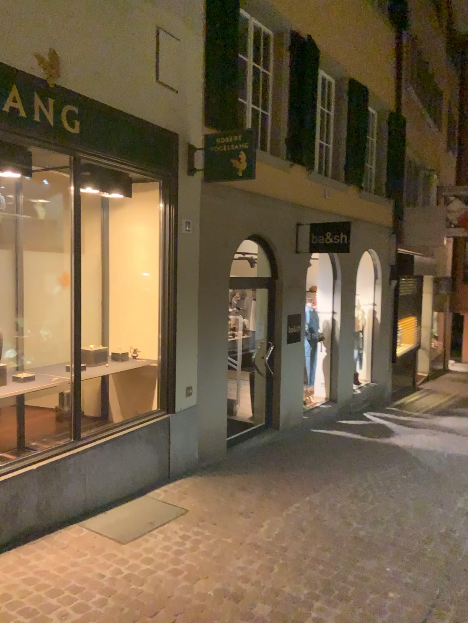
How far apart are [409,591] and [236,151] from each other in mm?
3764

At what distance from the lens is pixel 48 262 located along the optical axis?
15.1 feet

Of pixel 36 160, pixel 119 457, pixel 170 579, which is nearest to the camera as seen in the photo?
pixel 170 579

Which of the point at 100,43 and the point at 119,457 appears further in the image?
the point at 119,457

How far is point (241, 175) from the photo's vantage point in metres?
4.89

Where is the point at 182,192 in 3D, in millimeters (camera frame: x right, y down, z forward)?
(-480, -1077, 4953)

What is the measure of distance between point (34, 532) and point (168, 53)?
4.12 metres

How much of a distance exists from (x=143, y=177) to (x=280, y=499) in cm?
313

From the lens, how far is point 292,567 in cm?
342

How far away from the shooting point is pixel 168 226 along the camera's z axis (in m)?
5.00

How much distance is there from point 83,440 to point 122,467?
0.52m

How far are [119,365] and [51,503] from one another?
1.35 meters

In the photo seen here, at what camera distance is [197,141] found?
4.99 m

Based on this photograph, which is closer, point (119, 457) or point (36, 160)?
point (36, 160)

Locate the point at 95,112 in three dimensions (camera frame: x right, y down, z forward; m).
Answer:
(-1.06, -1.48, 3.98)

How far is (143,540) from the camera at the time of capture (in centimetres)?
366

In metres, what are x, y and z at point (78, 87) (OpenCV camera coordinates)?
(-1.14, -1.60, 3.81)

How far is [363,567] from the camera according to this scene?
3.50 m

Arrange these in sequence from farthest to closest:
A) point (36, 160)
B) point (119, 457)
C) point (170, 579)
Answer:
1. point (119, 457)
2. point (36, 160)
3. point (170, 579)

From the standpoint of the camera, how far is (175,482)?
4.96 metres

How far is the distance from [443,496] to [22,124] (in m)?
4.82

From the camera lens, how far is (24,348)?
443 cm
